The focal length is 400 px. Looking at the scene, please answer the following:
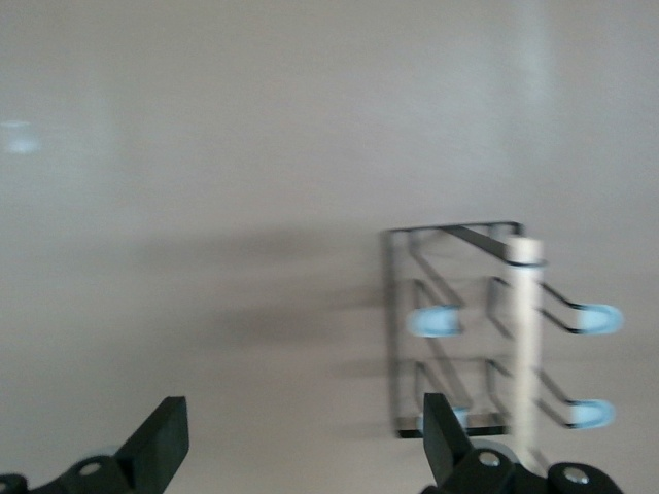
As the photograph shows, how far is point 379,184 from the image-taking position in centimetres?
38.9

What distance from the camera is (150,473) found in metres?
0.120

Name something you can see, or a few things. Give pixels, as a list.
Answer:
- holder (453,329)

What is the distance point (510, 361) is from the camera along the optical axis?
415mm

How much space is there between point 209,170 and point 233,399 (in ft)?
0.815

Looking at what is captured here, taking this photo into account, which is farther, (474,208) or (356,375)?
(356,375)

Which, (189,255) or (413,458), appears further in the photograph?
(413,458)

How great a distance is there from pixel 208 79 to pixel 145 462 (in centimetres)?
35.2

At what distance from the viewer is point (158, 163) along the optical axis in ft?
1.298

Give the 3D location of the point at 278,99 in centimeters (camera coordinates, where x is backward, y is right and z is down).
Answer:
(-37.9, -5.2, -14.5)

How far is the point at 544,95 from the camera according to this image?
0.367 m

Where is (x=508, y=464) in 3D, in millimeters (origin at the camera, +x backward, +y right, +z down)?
(-102, 45, 55)

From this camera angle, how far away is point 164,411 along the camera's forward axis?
0.136 metres

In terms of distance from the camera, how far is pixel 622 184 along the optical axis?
0.378 metres

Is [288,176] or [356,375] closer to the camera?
[288,176]

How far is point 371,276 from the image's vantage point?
1.332 feet

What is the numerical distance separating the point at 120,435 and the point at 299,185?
0.352 meters

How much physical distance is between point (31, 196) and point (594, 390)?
0.621m
